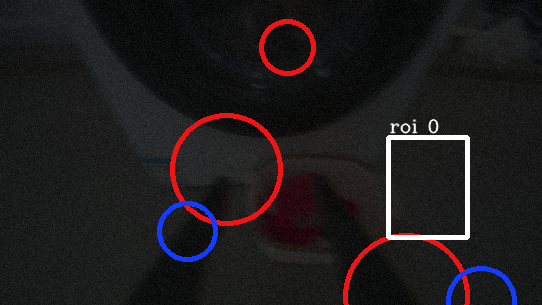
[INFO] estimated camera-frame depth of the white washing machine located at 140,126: 0.434m
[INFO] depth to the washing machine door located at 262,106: 0.392m
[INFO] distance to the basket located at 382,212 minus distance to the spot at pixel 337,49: 0.087m
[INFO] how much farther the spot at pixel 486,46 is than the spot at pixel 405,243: 0.858m
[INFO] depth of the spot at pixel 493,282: 0.472m
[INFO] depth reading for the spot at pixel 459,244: 0.539m
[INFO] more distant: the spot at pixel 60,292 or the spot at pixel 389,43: The spot at pixel 60,292
